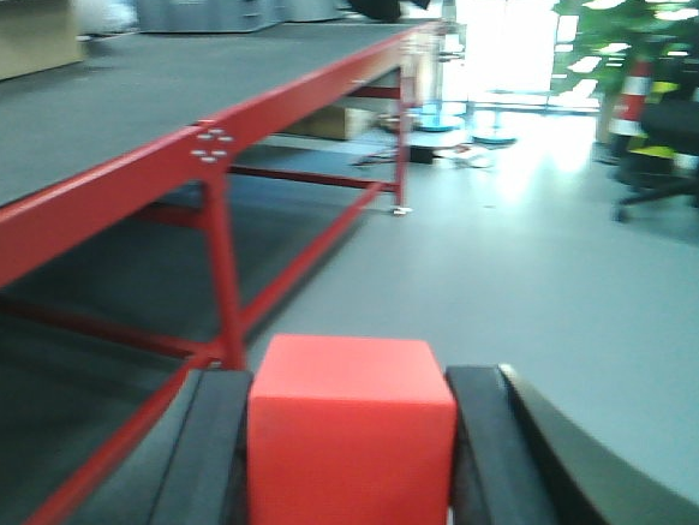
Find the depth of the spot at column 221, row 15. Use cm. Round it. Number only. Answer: 246
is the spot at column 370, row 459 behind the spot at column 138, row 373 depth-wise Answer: No
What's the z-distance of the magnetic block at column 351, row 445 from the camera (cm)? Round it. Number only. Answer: 10
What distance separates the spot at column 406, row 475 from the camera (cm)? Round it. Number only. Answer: 10
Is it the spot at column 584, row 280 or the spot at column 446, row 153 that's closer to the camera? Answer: spot at column 584, row 280
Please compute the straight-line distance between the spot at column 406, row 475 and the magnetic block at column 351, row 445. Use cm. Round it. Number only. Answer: 1
